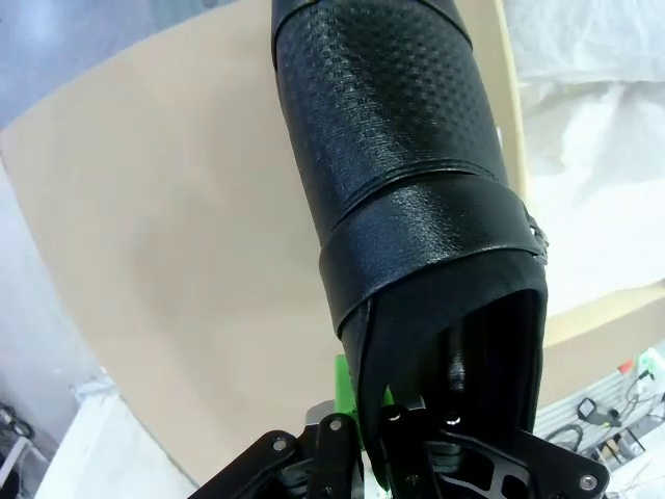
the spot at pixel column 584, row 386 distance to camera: 49.7 cm.
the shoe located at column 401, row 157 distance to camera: 9.6 cm.
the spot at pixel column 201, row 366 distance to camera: 41.1 cm.
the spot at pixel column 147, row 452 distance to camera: 152.0 cm.
